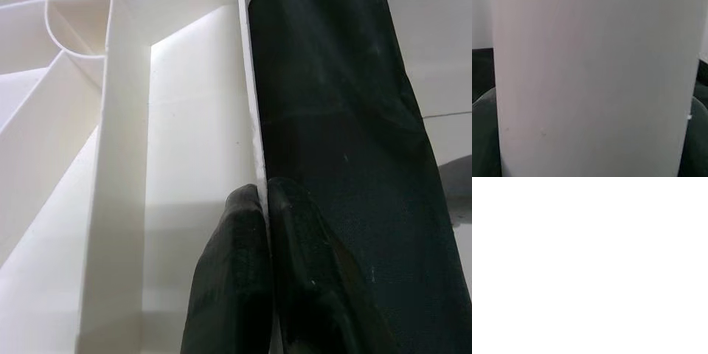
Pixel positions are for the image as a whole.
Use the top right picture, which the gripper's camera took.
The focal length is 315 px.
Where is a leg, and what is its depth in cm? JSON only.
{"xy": [597, 33], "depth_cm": 5.1}
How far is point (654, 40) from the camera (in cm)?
5.2
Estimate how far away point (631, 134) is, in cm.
5.4
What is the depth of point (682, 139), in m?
0.059
